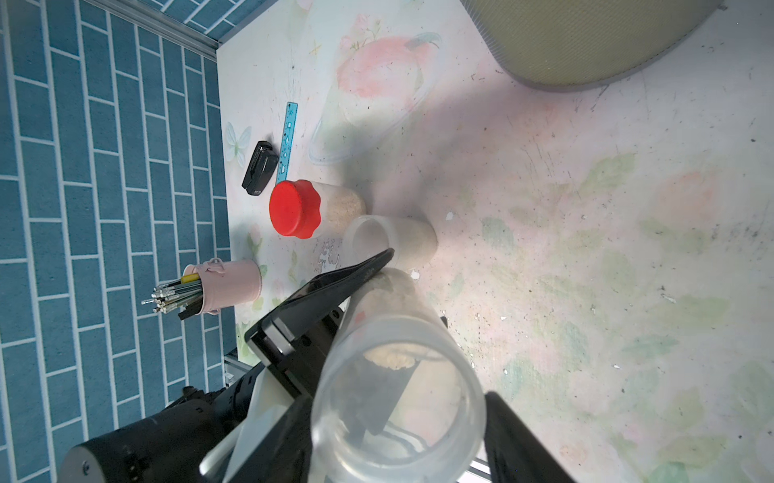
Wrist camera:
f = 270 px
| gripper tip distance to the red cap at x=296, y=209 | 28cm |
